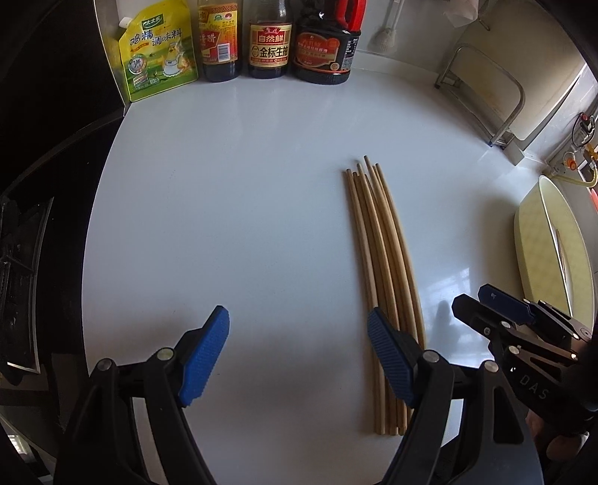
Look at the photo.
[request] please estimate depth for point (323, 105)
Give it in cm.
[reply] 26.6 cm
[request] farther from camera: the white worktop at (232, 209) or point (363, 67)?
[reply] Point (363, 67)
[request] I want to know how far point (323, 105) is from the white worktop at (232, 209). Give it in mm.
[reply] 202 mm
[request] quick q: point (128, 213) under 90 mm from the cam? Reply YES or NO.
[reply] NO
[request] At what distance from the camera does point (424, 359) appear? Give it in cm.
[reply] 7.0 cm
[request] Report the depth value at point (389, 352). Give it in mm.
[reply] 87 mm
